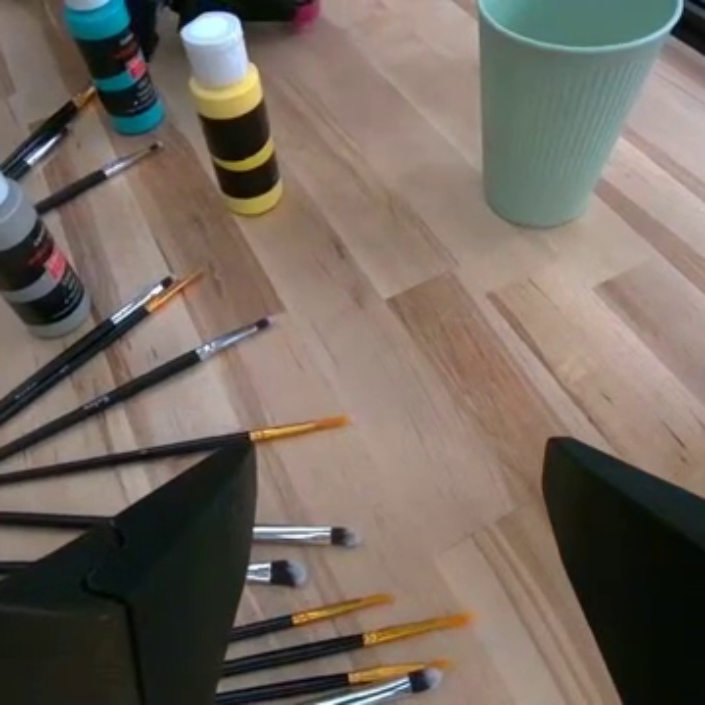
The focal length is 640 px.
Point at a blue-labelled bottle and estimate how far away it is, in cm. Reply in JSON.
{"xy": [114, 81], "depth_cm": 37.3}
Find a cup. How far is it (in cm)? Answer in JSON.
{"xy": [566, 49], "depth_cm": 24.0}
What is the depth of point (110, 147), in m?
0.398
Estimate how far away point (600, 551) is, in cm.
8.6
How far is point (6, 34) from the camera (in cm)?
48.3
